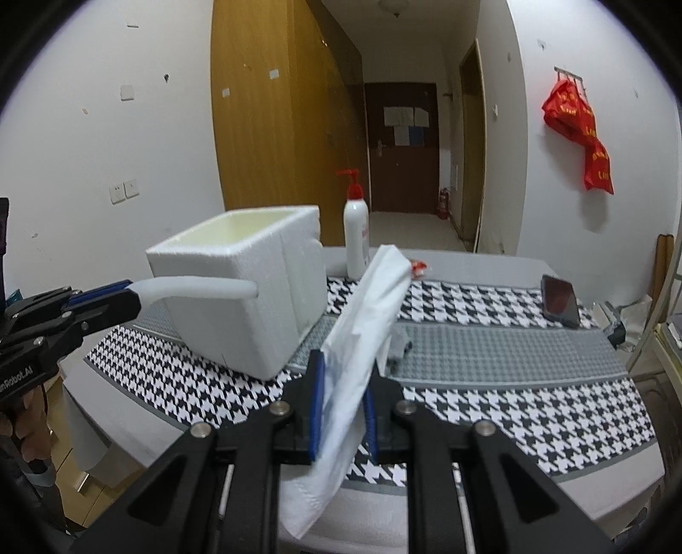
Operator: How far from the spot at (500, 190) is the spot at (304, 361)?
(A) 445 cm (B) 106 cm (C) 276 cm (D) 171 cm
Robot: D
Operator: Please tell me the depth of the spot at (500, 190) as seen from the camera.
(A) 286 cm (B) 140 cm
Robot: B
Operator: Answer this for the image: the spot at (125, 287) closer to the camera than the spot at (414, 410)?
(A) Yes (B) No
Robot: B
